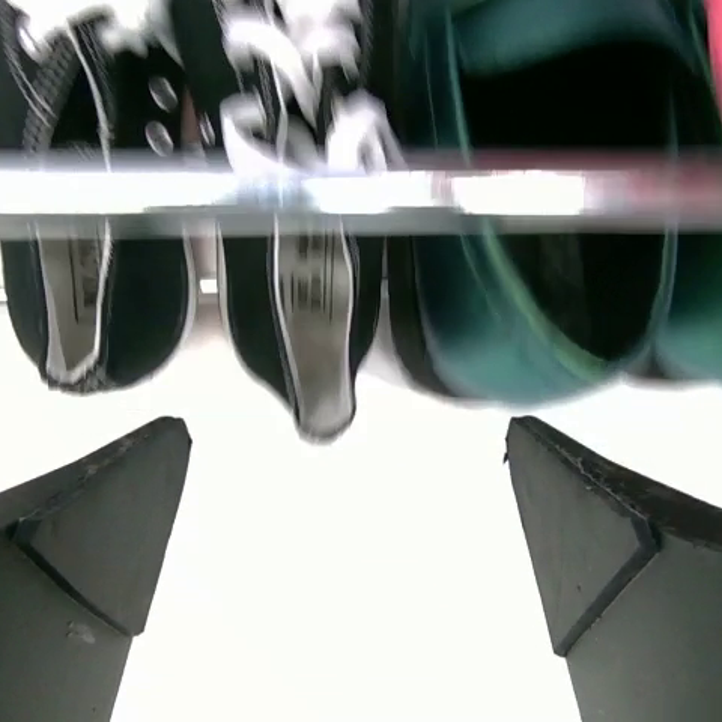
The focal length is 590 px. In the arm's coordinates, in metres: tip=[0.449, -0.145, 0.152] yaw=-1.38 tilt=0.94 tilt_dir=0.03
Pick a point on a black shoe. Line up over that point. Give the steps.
Black shoe: pixel (101, 309)
Spot straight below the gripper: (315, 419)
Offset right in the image ≈ -0.070 m
Offset up in the image ≈ 0.037 m
Image right, in the arm's axes = (cos(yaw), sin(yaw)) = (cos(-1.38), sin(-1.38)) = (0.190, -0.982)
Image up, in the arm's axes = (-sin(yaw), cos(yaw)) = (0.982, 0.190)
Move = offset right × image right + offset up × image up = -0.070 × (0.190, -0.982) + 0.037 × (0.982, 0.190) = (0.023, 0.076) m
Target = tip + move = (0.449, -0.145) + (0.023, 0.076) = (0.472, -0.069) m
Length of the move = √(0.023² + 0.076²) = 0.079 m
Lined up before moving (within 0.02 m)? 0.079 ≥ 0.02, so no
